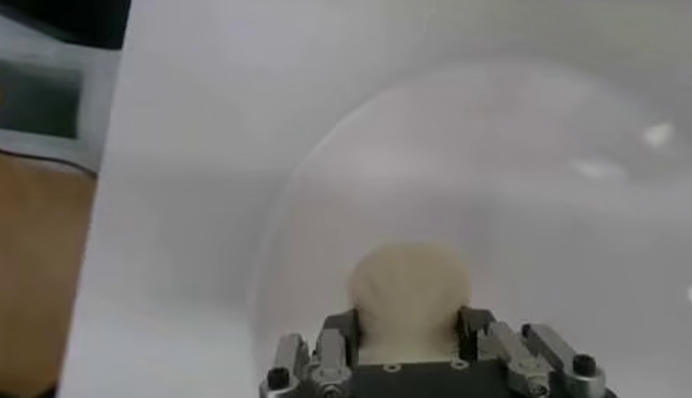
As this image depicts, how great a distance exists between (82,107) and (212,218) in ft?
2.077

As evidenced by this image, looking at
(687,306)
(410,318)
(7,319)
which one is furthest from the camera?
(7,319)

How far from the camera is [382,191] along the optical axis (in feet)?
1.018

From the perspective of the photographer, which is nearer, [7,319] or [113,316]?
[113,316]

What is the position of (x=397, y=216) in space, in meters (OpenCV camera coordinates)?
(0.035, 0.012, 0.310)

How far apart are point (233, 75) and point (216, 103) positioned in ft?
0.074

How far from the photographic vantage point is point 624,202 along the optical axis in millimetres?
304

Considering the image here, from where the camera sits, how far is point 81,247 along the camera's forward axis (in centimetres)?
102.4

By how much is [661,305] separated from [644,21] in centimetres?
20.4

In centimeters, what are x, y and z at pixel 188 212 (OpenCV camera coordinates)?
(-10.4, 0.9, 31.8)

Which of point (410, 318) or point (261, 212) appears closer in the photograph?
point (410, 318)

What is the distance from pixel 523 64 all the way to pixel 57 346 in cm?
107.9

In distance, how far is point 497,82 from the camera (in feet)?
1.043

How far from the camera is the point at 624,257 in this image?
0.991 feet

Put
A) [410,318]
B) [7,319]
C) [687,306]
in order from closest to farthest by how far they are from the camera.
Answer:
[410,318], [687,306], [7,319]

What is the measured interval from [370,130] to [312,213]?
6.8cm

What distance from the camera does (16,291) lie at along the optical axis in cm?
102.1

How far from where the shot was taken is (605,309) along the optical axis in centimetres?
30.1

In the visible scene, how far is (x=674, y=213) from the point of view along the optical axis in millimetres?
302

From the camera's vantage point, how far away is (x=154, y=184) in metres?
0.320

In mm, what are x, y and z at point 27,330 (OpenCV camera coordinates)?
(-663, 277, 1013)

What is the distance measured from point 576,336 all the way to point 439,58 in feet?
0.700

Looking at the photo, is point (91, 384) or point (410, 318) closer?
point (410, 318)
